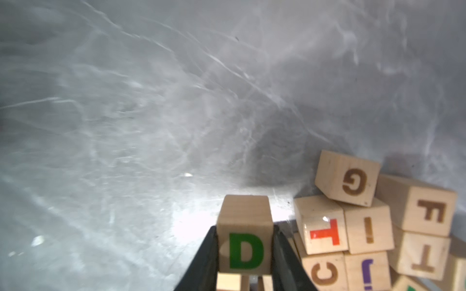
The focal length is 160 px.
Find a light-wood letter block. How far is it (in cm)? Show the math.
Position in the image: (245, 223)
Endpoints: (217, 234), (272, 235)
Span in pixels = sqrt((272 - 217)^2 + (235 - 234)^2) = 55 px
True span ≈ 2.8 cm
Distance = focal length * true span / span in pixels = 160 * 2.8 / 55 = 8.1 cm
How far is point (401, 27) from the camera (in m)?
0.13
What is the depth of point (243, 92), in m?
0.15
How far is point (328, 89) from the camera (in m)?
0.14
